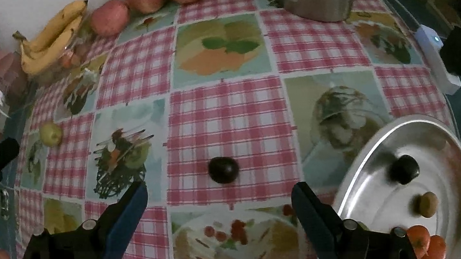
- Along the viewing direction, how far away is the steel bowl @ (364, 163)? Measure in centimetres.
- It's about 11.9 cm away.
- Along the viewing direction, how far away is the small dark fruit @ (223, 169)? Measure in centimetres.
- It's about 15.5 cm away.
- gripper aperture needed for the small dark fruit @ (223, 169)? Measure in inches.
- I'd put it at 1.0 in.
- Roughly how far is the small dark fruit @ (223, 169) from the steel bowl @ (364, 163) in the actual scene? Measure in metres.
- My estimate is 0.113 m.
